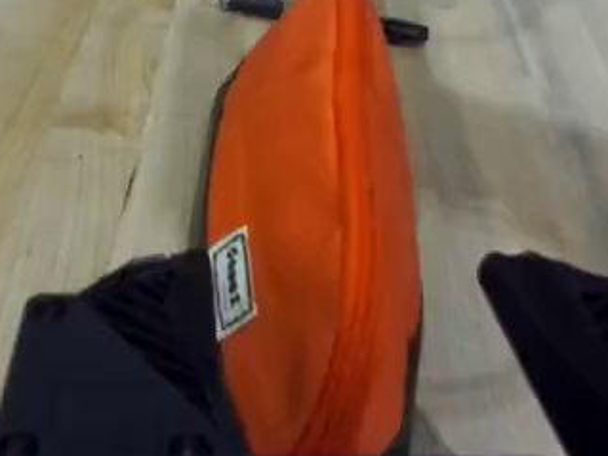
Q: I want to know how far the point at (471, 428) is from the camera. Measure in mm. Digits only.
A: 281
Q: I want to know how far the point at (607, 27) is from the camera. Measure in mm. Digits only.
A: 529
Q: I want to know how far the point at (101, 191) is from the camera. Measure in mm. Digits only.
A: 308
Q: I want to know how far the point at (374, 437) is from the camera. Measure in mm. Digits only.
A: 218
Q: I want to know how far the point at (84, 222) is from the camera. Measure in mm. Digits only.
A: 294
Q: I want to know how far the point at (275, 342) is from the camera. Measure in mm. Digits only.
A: 218
